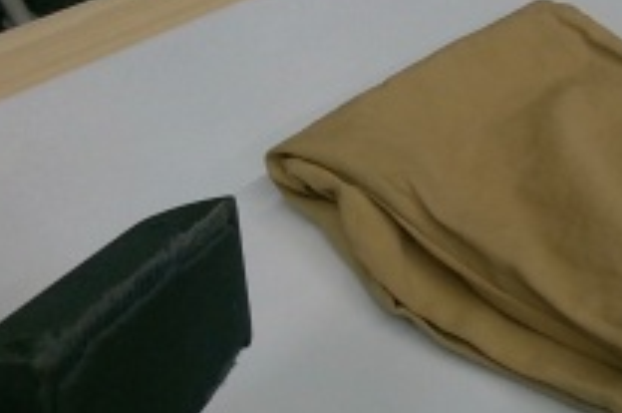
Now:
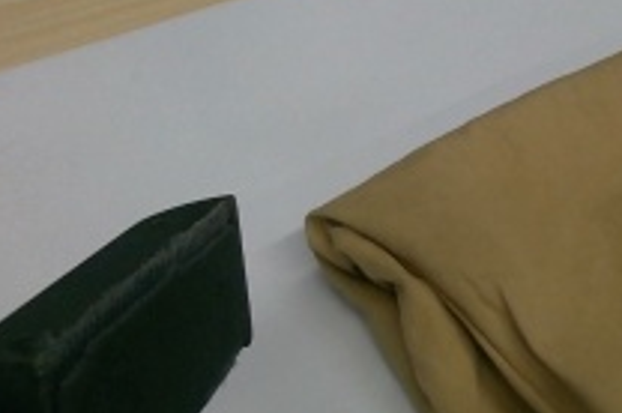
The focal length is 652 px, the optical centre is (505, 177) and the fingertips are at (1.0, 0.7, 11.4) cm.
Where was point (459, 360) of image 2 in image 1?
[384, 235]
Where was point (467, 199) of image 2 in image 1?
[387, 128]
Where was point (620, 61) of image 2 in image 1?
[510, 20]
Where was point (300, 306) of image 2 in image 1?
[270, 225]
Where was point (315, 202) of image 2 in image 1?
[271, 144]
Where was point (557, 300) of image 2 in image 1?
[461, 191]
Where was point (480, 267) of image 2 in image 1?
[393, 168]
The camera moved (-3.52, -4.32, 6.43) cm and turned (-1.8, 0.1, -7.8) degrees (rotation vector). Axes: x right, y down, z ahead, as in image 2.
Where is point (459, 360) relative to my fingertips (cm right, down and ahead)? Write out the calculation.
Same point in image 1: (384, 235)
Lens distortion: small
Corrected for the turn = (384, 235) rotated by (1.8, -0.1, 7.8) degrees = (378, 197)
Disparity in y = 197 - 360 = -163 px
Pixels from centre = 197 - 177 = 20 px
Depth = (focal length * move down - pixels from centre * move ahead) / disparity = (652 * (-4.32) - 20 * 6.43) / (-163) = (-2816.64 - 128.6) / (-163) = -2945.24 / (-163) = 18.1 cm
Right of the camera = (x - centre x) * depth / focal length = (459 - 505) * 18.1 / 652 = -1.3 cm
Down from the camera = (y - centre y) * depth / focal length = (360 - 177) * 18.1 / 652 = 5.1 cm
From the fingertips = (right, down, depth) - fingertips = (-1.3, 5.1, 18.1) - (1.0, 0.7, 11.4) = (-2.3, 4.4, 6.7) cm
Between the fingers? no
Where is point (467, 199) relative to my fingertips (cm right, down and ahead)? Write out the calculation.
Same point in image 1: (387, 128)
Lens distortion: small
Corrected for the turn = (387, 128) rotated by (1.8, -0.1, 7.8) degrees = (395, 92)
Disparity in y = 92 - 199 = -107 px
Pixels from centre = 92 - 177 = -85 px
Depth = (focal length * move down - pixels from centre * move ahead) / disparity = (652 * (-4.32) - (-85) * 6.43) / (-107) = (-2816.64 - (-546.55)) / (-107) = -2270.09 / (-107) = 21.2 cm
Right of the camera = (x - centre x) * depth / focal length = (467 - 505) * 21.2 / 652 = -1.2 cm
Down from the camera = (y - centre y) * depth / focal length = (199 - 177) * 21.2 / 652 = 0.7 cm
From the fingertips = (right, down, depth) - fingertips = (-1.2, 0.7, 21.2) - (1.0, 0.7, 11.4) = (-2.2, 0.0, 9.8) cm
Between the fingers? no
